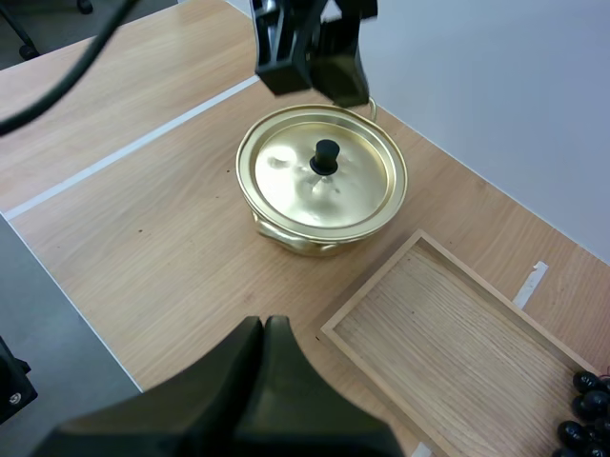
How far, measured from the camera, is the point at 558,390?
13.53 inches

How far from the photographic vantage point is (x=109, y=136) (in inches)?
17.72

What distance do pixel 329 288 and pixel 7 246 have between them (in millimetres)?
1188

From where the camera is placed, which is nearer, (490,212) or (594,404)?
(594,404)

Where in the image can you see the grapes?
[586,419]

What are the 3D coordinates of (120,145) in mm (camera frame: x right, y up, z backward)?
(-226, 104, -445)

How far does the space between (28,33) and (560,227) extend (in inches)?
78.77

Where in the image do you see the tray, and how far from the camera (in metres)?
(457,344), 0.356 metres

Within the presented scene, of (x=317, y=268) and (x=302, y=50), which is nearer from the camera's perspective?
(x=302, y=50)

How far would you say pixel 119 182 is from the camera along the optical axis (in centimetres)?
41.8

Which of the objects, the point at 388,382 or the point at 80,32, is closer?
the point at 388,382

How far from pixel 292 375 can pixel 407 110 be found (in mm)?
489

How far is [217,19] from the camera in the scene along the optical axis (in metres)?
0.60

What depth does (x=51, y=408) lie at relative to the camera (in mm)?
914

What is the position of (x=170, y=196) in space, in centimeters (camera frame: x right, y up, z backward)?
(-15.5, 3.9, -41.6)

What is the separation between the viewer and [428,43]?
0.42 m

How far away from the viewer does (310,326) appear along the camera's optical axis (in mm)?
359

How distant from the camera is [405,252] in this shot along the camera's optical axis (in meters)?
0.39

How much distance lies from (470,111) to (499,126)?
1.50 inches
